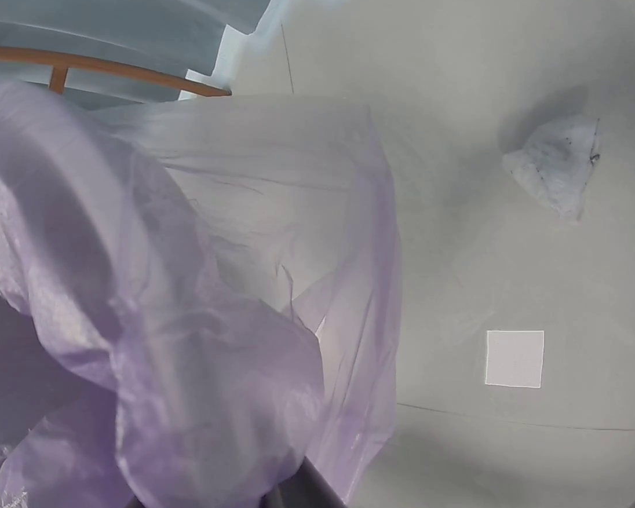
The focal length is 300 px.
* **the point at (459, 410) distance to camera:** 15.0 in
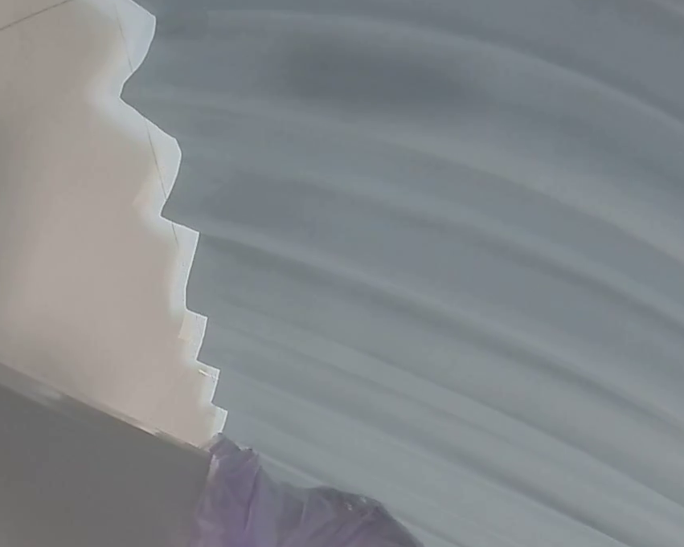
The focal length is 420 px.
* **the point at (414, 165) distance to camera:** 19.8 in
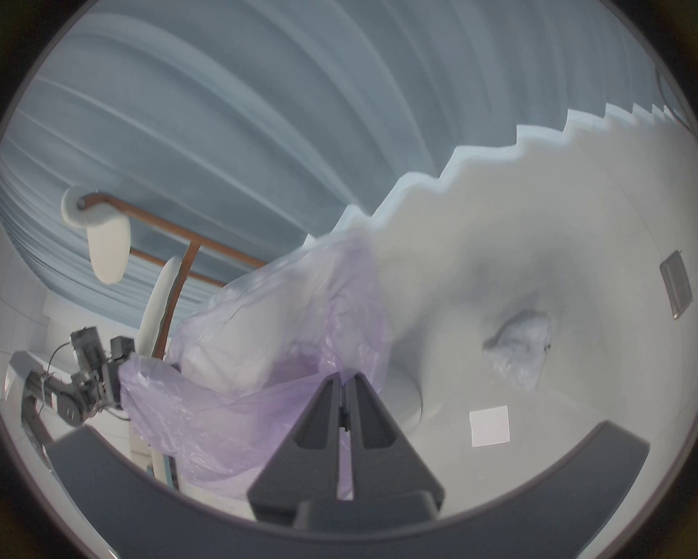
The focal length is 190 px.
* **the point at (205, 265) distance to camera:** 27.0 in
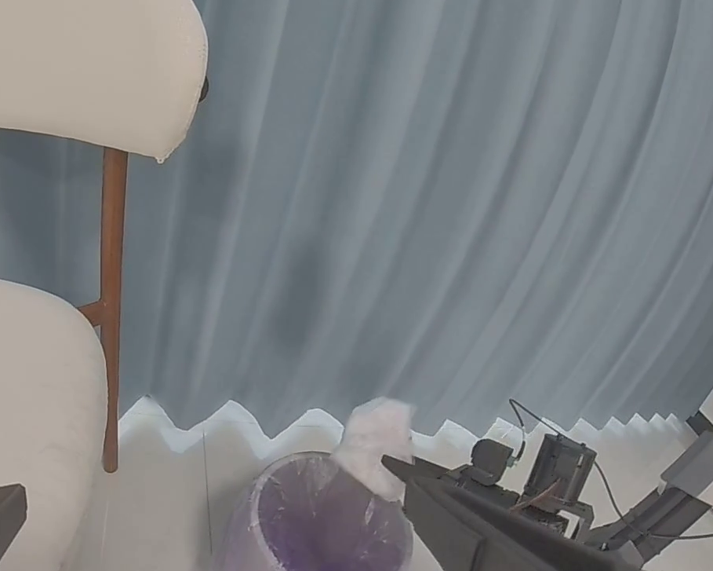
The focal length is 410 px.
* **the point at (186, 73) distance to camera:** 10.8 in
